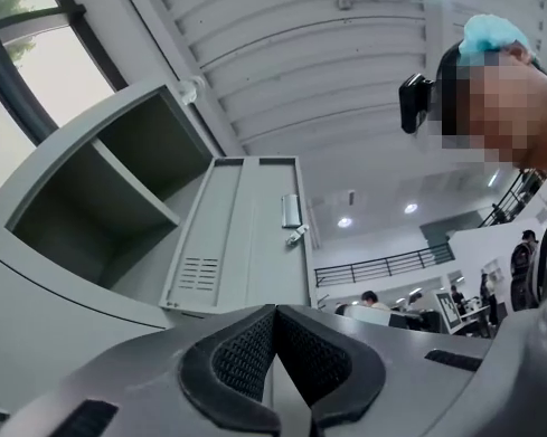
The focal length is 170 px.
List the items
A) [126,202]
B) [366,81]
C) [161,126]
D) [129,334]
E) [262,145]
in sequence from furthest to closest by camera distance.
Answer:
[262,145] > [366,81] > [161,126] > [126,202] > [129,334]

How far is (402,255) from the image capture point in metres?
5.422

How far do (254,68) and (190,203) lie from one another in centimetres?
125.6

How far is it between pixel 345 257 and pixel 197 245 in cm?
670.6

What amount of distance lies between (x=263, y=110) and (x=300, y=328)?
157.3 centimetres

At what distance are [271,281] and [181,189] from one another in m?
0.399

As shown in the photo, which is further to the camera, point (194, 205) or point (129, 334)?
point (194, 205)

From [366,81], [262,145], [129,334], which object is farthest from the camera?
[262,145]

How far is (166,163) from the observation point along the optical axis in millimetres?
470

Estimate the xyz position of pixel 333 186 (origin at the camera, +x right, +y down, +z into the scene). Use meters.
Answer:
(0.615, -0.334, 1.666)

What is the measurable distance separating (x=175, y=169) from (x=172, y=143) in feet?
0.309

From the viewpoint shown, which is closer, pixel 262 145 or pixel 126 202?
pixel 126 202

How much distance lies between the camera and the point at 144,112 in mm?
334

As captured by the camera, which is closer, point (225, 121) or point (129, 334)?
point (129, 334)

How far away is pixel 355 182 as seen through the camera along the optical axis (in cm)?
164.1

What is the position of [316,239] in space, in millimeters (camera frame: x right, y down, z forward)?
(1648, 821, 6422)

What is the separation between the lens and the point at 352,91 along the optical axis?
1132mm

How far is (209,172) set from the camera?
1.441 ft

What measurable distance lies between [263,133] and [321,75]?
2.283 feet

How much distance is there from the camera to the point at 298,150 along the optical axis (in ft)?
5.289

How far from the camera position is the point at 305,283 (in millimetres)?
265

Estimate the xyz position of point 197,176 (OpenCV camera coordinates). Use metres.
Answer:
(-0.236, -0.134, 0.495)

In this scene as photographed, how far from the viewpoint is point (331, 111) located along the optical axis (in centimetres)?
128.6
